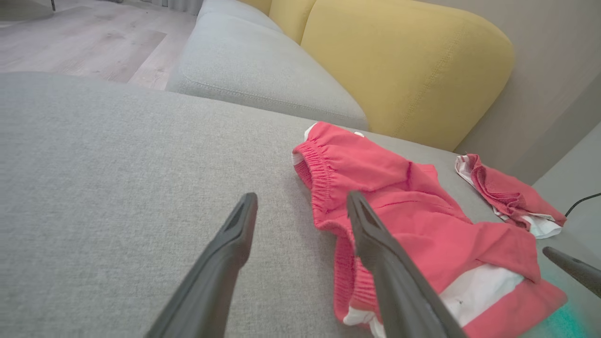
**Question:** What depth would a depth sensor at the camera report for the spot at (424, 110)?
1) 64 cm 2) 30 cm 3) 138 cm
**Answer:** 1) 64 cm

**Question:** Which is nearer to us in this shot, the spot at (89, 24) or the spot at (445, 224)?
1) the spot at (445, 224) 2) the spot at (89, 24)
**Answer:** 1) the spot at (445, 224)

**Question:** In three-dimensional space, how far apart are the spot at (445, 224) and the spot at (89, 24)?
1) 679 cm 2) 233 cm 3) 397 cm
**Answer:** 2) 233 cm

